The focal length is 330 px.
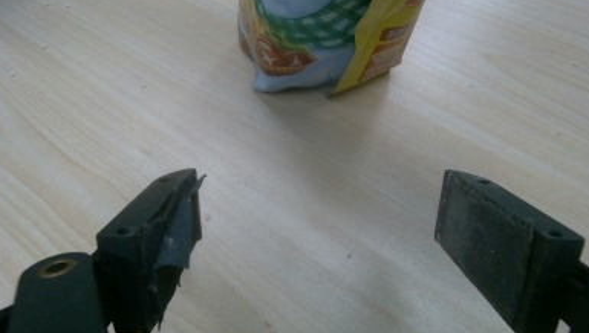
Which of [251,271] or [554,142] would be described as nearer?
[251,271]

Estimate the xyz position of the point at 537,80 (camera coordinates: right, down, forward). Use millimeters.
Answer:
(130, -46, 179)

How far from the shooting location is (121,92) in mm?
174

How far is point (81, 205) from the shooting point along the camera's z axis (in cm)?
14.2

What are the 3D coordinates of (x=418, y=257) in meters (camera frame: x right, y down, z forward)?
(0.049, 0.036, 0.133)

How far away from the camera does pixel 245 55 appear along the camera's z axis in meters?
0.187

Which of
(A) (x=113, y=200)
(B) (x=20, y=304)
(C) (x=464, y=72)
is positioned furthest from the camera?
(C) (x=464, y=72)

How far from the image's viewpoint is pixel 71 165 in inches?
5.99

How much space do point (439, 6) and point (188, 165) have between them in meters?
0.181

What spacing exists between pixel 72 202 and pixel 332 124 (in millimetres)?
123

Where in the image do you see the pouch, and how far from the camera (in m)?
[323,34], 0.127 m

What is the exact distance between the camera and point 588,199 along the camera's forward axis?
0.146m

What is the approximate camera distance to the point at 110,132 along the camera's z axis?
0.161 meters

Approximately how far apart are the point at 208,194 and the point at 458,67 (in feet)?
0.487

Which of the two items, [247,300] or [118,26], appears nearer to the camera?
[247,300]

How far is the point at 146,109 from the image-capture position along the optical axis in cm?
16.8

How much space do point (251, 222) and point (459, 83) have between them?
0.131 m

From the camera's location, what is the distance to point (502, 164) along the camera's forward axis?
0.504 ft
